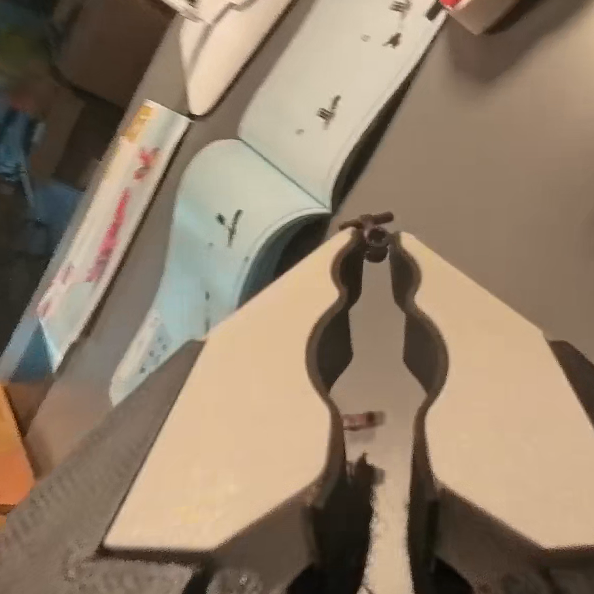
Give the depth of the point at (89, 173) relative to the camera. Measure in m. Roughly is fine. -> 3.07 meters.
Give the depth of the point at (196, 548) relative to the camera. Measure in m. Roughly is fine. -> 0.07 meters.
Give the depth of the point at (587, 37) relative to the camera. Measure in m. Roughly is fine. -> 0.17 meters.
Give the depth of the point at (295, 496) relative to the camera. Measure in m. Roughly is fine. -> 0.07 meters.
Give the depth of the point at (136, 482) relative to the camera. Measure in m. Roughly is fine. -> 0.08 meters.
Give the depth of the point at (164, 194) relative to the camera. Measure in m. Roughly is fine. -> 0.44 meters.
